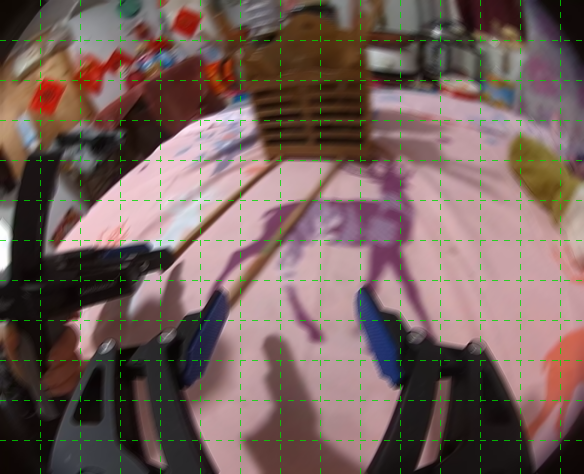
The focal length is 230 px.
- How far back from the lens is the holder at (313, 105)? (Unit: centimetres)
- 22.5 centimetres
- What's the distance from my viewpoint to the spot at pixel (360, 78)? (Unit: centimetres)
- 18.4 centimetres
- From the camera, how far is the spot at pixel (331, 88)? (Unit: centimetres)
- 20.4 centimetres
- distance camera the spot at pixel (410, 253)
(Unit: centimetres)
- 15.5 centimetres
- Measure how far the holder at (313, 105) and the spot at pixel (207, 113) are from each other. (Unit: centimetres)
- 208.9 centimetres
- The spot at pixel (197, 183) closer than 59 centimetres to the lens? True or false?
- True
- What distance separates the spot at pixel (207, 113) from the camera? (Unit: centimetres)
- 184.1 centimetres
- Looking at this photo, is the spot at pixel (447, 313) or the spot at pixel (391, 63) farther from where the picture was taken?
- The spot at pixel (391, 63)
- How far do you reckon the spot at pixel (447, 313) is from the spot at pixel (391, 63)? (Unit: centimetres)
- 80.7 centimetres
